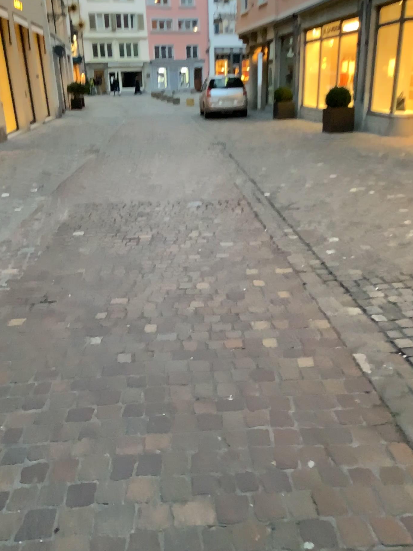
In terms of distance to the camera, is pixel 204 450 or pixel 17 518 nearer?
pixel 17 518

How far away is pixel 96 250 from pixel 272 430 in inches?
105

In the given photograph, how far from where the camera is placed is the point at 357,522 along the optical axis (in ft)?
4.84

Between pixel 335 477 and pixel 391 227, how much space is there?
325 centimetres

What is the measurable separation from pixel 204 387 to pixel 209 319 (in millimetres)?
675

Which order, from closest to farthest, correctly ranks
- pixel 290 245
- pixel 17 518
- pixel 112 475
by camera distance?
pixel 17 518 → pixel 112 475 → pixel 290 245

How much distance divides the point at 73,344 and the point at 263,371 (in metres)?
1.03

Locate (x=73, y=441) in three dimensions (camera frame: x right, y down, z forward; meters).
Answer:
(-0.51, 0.64, 1.85)

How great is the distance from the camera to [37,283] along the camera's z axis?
3.45 metres

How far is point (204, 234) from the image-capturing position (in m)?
4.46

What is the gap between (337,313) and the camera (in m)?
2.87

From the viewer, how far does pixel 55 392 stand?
7.13ft

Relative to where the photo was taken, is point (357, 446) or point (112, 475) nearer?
point (112, 475)

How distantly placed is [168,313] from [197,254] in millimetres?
1112

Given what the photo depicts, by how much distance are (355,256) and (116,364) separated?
222 cm

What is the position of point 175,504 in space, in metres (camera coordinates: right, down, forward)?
(-0.10, 0.74, 1.54)

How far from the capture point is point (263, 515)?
1508 millimetres

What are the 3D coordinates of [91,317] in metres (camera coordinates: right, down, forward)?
(-0.69, 0.25, 2.86)

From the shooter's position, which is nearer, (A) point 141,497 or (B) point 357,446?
(A) point 141,497

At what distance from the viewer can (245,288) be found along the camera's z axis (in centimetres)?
324

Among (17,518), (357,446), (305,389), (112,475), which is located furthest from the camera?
(305,389)

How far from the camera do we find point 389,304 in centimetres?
292

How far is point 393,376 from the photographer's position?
7.26ft
